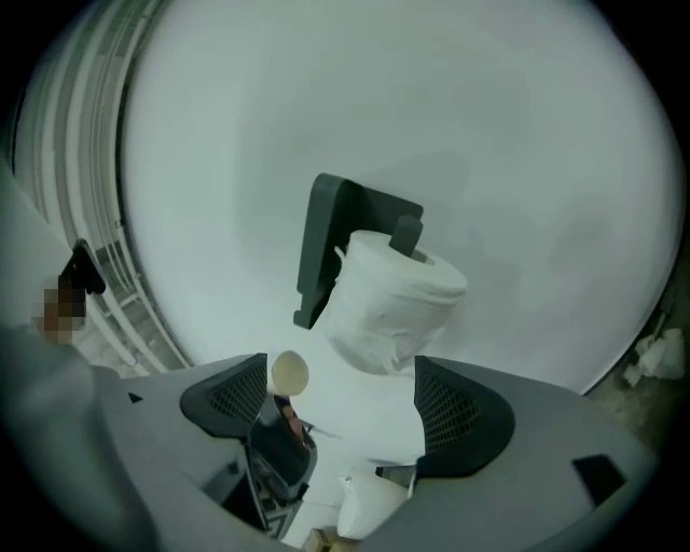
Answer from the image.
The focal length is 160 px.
Need the farther of the black holder at (322,249) and the point at (337,156) from the camera. Reply in plain English. Answer: The farther one is the point at (337,156).
Which sits in front relative to the camera, the point at (473,177) or the point at (264,175)? Reply in plain English. Answer: The point at (473,177) is closer.
Please tell me the depth of the point at (229,242) as seen from the camera. Give it in mm. Reply in plain English. Answer: Somewhere near 282mm.
Tell me: the point at (260,155) or the point at (452,189), which is nearer the camera? Reply in plain English. Answer: The point at (452,189) is nearer.
What distance separates the point at (232,332) from the camera? Give it in mm. Reply in plain English. Answer: Around 452mm.
